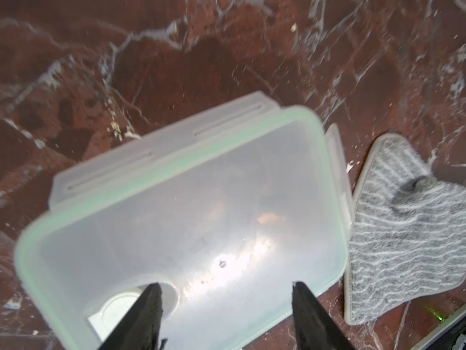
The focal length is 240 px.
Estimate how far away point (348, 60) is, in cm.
24.7
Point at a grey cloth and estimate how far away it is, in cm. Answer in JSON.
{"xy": [421, 223], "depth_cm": 29.3}
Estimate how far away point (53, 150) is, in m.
0.178
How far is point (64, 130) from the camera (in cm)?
17.8
